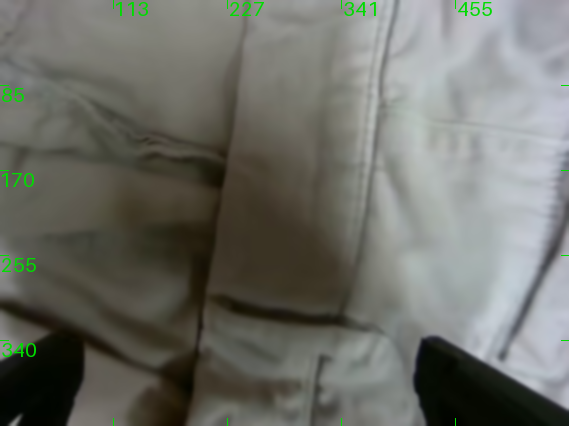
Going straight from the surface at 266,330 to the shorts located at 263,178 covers two inches.
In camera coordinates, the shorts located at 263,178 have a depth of five inches.
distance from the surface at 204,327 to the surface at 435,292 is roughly three inches
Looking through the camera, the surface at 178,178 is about five inches away.
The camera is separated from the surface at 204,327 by five inches.
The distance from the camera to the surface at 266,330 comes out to five inches.
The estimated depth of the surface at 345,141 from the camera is five inches.
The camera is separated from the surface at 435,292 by five inches.
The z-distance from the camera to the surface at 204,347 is five inches.
